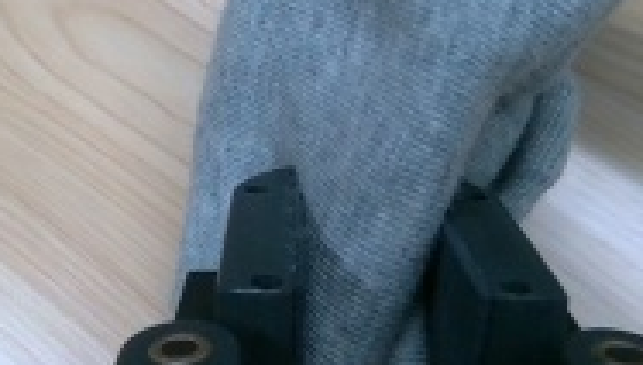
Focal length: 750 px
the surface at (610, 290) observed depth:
5.0 in
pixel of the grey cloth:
(414, 56)
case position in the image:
Not in view
